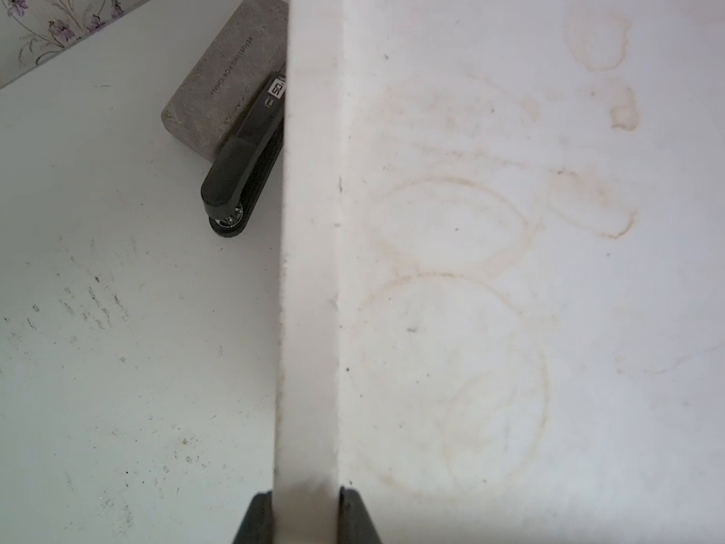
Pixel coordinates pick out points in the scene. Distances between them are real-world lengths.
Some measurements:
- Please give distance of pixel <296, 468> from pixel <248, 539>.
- 1.5 cm
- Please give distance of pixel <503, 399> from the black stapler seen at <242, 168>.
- 27.9 cm
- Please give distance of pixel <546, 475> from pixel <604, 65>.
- 12.4 cm
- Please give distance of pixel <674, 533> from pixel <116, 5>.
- 58.3 cm
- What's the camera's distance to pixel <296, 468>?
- 7.7 cm
